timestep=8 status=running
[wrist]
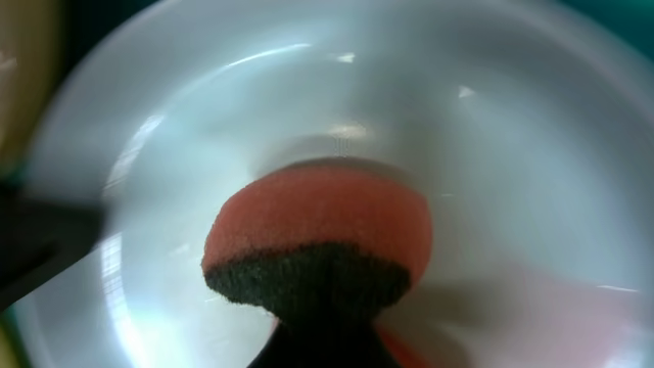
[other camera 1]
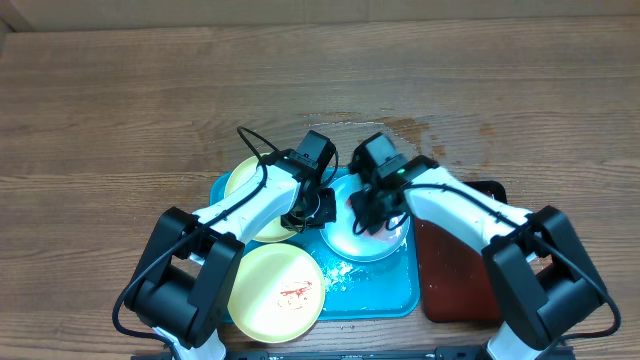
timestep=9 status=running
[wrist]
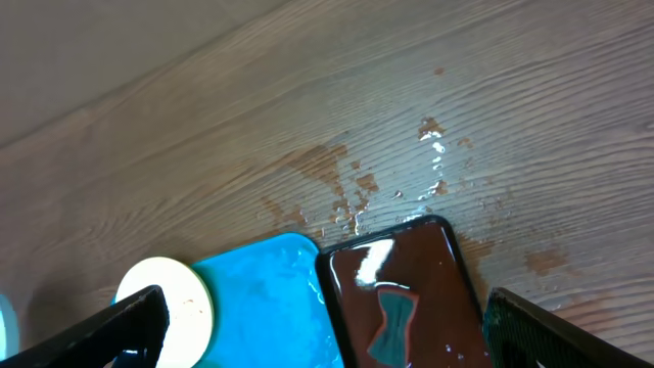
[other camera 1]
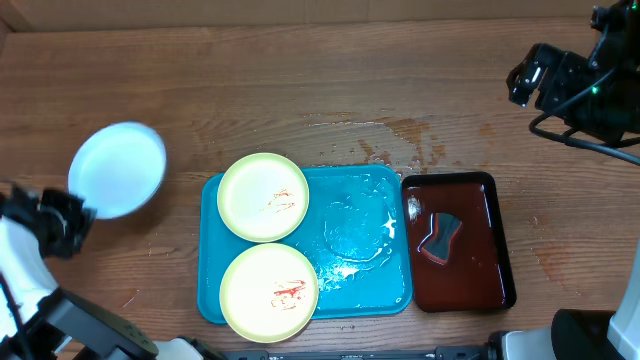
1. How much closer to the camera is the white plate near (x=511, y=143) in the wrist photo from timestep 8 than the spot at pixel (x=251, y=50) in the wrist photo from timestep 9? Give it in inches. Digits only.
19.3
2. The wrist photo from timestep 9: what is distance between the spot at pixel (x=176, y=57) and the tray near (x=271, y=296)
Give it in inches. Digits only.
18.6
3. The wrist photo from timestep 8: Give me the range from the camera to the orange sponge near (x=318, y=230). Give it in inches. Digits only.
3.5
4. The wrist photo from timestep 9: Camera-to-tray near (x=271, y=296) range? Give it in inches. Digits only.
19.9
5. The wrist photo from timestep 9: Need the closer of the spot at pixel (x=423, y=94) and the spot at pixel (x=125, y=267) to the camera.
spot at pixel (x=423, y=94)
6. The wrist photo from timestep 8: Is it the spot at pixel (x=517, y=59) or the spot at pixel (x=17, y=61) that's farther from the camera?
spot at pixel (x=17, y=61)
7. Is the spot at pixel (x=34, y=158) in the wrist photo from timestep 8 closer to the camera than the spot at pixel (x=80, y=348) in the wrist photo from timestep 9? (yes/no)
No.
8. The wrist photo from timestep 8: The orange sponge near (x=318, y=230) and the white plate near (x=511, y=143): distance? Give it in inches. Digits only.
2.2
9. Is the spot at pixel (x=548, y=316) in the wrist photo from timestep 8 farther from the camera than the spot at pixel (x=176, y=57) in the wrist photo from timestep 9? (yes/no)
No.
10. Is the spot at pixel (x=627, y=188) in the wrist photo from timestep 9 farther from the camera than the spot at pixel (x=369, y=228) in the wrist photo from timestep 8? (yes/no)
Yes.
